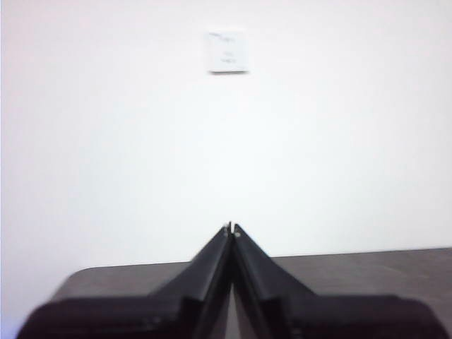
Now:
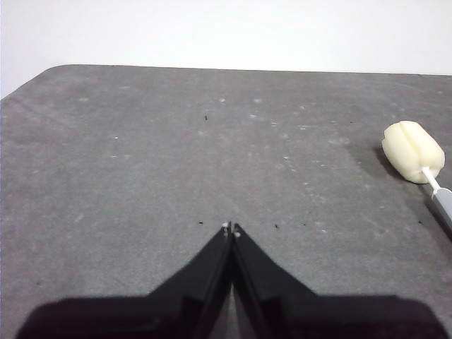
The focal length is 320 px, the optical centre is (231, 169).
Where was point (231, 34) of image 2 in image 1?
hidden
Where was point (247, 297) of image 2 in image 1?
on the gripper
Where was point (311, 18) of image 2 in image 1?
[289, 216]
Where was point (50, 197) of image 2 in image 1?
out of view
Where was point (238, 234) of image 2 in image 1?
on the gripper
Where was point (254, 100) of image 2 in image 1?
hidden
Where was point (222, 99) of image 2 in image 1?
hidden
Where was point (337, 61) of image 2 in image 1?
[318, 247]
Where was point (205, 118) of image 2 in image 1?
out of view
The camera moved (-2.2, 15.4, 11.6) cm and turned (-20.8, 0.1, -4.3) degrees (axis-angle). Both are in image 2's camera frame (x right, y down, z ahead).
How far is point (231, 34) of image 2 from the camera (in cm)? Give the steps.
In image 1: hidden, so can't triangulate
Estimated depth ≈ 68.9 cm
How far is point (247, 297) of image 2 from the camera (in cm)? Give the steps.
In image 1: it moves with the camera, so can't triangulate
Estimated depth ≈ 8.9 cm
